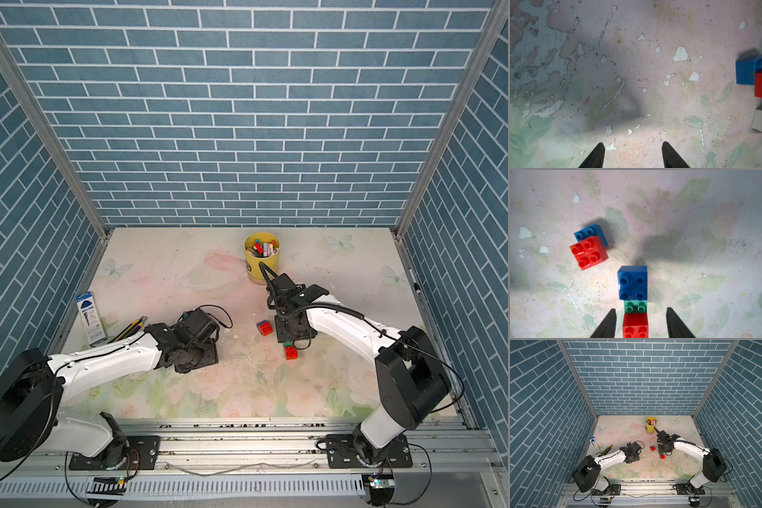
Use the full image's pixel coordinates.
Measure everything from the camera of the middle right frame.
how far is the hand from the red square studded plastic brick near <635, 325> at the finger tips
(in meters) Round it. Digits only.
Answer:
0.03
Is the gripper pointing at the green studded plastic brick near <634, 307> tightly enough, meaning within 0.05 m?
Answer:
yep
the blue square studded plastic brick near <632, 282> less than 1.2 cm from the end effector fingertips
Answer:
nope
